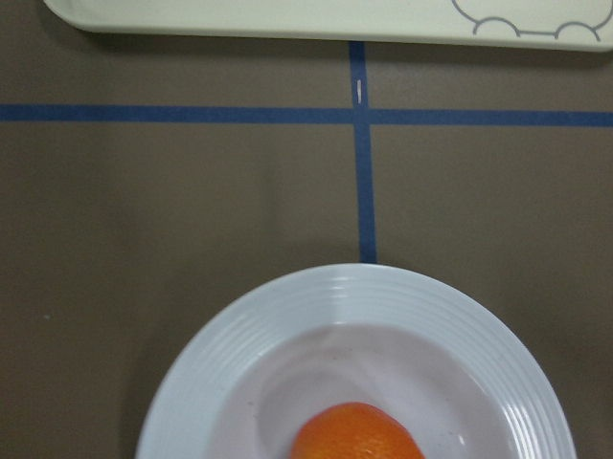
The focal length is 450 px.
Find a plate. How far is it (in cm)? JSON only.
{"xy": [384, 337], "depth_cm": 22.8}
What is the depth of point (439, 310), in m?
0.225
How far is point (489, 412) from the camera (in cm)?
22.7
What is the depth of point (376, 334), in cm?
22.7
